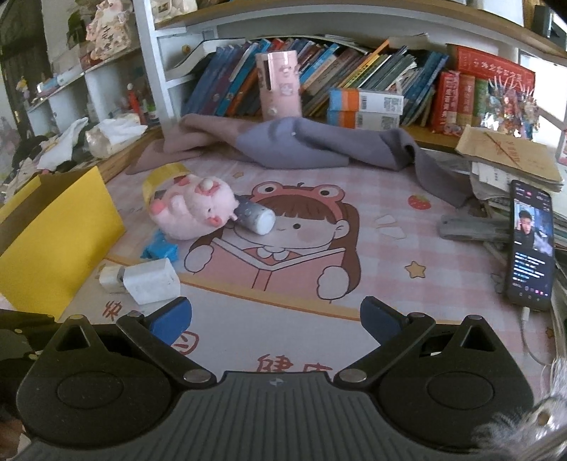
the pink cup located at (x=279, y=84) depth (from camera): 455 millimetres
distance from the grey-purple cloth located at (x=301, y=145) to the pink cup located at (x=279, y=84): 142 millimetres
distance to the grey-purple cloth located at (x=301, y=145) minus distance to the point at (x=89, y=256): 132 millimetres
